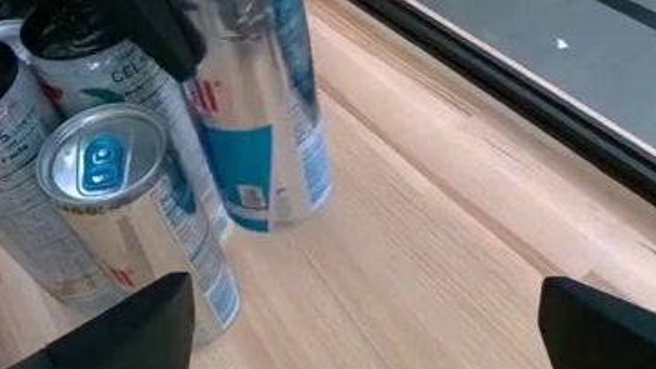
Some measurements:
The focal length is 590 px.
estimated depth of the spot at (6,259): 42.3 centimetres
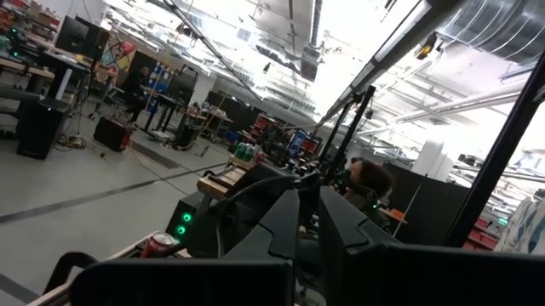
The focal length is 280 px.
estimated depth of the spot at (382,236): 6.7 centimetres
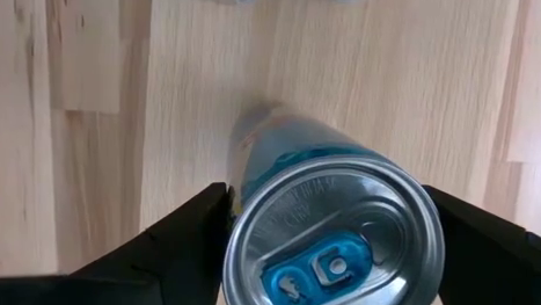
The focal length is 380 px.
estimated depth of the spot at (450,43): 20.4 centimetres
